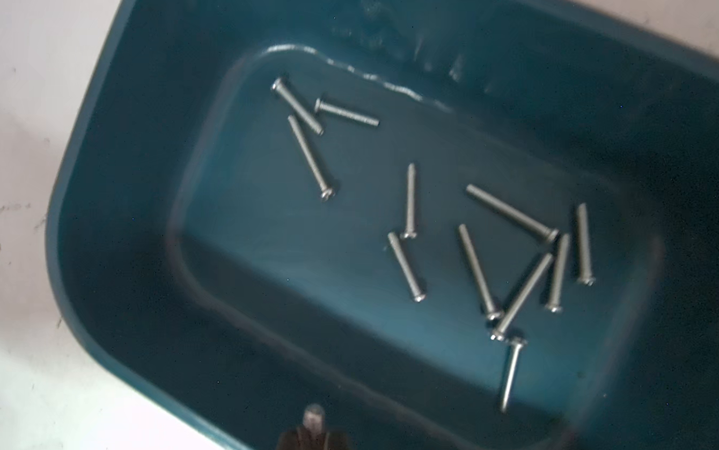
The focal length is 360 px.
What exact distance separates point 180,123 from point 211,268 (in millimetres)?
70

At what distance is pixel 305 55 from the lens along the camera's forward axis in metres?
0.184

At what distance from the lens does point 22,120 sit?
0.637 ft

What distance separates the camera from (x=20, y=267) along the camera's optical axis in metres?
0.191

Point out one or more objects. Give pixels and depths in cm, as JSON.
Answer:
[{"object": "teal storage box", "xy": [84, 215], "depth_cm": 14.4}]

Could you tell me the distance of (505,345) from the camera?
17.6 cm

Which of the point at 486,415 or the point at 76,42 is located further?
the point at 76,42

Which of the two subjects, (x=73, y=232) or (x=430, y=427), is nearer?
(x=73, y=232)

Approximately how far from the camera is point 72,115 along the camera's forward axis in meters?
0.193

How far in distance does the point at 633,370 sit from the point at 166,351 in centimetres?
19.9

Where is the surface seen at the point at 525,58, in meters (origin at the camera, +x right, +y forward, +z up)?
(0.056, 0.135, 0.053)

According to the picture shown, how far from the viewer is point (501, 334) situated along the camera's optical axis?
0.571 ft

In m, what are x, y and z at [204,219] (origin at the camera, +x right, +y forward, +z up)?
(-0.084, 0.186, 0.003)

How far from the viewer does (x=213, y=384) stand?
0.455 ft

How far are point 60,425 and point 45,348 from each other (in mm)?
42

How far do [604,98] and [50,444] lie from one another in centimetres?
31.2

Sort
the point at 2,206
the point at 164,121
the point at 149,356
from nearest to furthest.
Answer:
the point at 149,356 → the point at 164,121 → the point at 2,206

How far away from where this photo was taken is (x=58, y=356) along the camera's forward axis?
0.188 m
